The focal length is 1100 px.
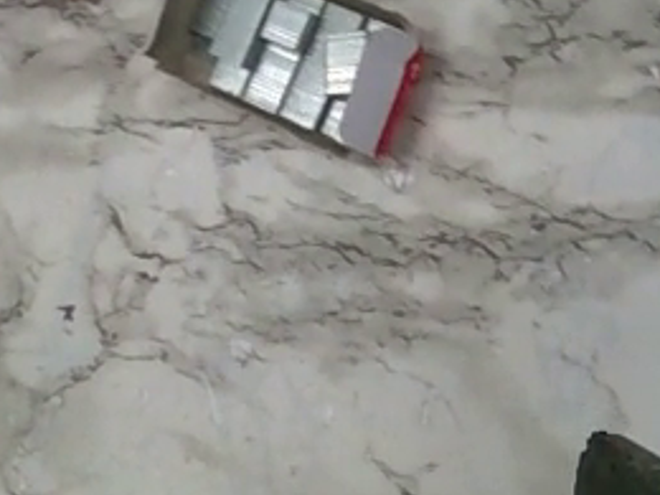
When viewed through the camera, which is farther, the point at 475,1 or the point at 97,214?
the point at 97,214

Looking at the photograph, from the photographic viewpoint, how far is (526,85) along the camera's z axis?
297 millimetres

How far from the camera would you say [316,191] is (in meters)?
0.317

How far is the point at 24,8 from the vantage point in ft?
1.177

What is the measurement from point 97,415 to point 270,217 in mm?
84

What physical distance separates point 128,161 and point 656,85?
0.156 m

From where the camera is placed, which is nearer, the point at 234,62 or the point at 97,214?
the point at 234,62

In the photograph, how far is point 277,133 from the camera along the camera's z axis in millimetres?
323

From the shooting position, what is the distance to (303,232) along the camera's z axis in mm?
318

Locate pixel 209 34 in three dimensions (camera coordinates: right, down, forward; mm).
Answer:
(-34, -60, 316)

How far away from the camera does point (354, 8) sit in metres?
0.310

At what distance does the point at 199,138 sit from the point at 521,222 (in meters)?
0.101

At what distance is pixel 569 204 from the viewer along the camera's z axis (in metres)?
0.291

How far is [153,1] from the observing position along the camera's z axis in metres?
0.341

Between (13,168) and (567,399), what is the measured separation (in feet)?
0.623

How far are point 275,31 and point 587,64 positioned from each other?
0.281ft

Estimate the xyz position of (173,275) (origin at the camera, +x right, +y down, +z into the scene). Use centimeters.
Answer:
(-4.7, 0.9, 33.3)

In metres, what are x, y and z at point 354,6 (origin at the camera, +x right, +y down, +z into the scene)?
(0.006, -0.066, 0.310)

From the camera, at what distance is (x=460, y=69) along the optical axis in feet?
0.997

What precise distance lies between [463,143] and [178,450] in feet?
0.405
